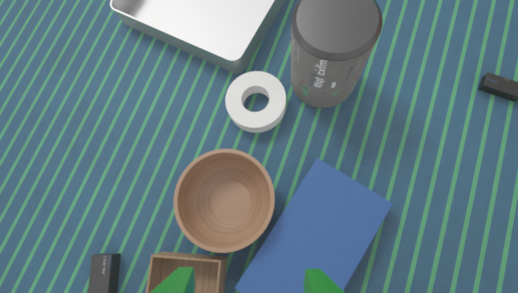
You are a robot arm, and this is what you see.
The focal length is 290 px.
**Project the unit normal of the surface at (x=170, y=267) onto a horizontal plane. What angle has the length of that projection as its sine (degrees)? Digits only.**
0

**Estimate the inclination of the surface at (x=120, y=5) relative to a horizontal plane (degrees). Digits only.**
90

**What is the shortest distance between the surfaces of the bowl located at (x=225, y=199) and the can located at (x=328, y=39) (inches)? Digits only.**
3.5

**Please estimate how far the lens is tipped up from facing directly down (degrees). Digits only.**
15

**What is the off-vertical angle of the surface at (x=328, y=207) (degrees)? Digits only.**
90

